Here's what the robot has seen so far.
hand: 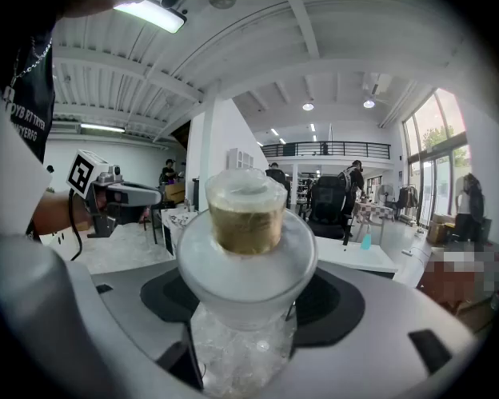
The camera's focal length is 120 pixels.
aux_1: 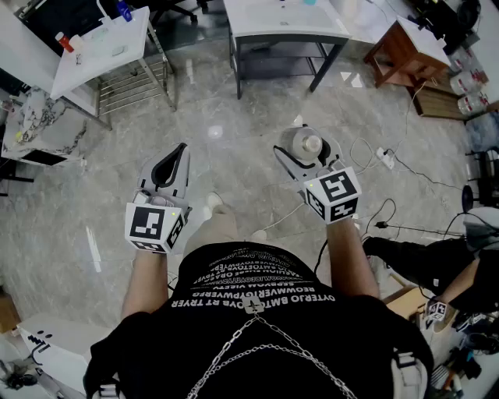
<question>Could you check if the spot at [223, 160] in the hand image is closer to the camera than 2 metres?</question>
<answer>No</answer>
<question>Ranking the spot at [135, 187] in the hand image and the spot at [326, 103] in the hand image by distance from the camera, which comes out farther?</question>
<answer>The spot at [326, 103] in the hand image</answer>
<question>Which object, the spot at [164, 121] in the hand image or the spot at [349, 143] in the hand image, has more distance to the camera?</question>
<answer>The spot at [349, 143] in the hand image</answer>
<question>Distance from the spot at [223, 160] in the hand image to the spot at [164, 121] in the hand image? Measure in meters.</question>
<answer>Approximately 2.11 metres</answer>
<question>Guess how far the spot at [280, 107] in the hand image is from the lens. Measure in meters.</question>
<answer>Approximately 6.02 metres</answer>
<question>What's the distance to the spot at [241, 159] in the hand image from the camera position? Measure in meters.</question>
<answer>Approximately 3.29 metres</answer>
